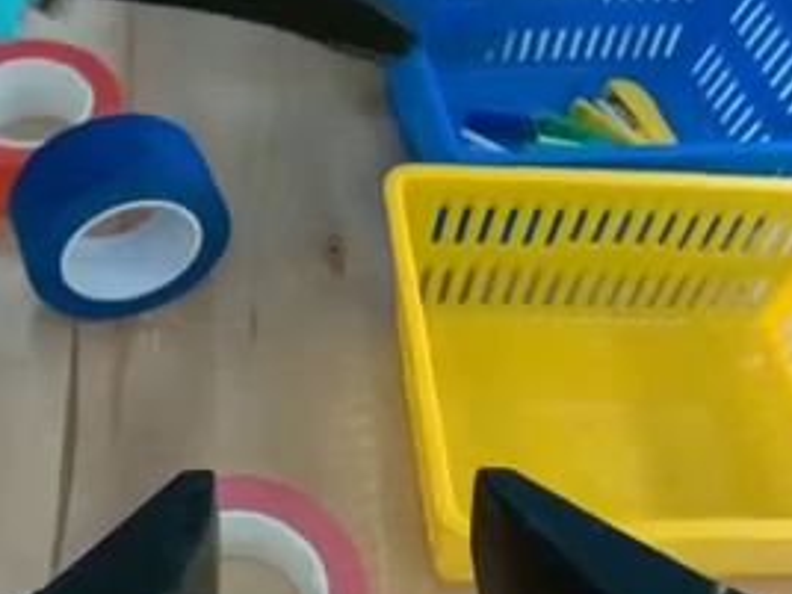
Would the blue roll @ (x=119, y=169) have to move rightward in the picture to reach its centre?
yes

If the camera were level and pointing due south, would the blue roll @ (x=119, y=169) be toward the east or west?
east

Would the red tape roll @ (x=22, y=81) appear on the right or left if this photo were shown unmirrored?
left

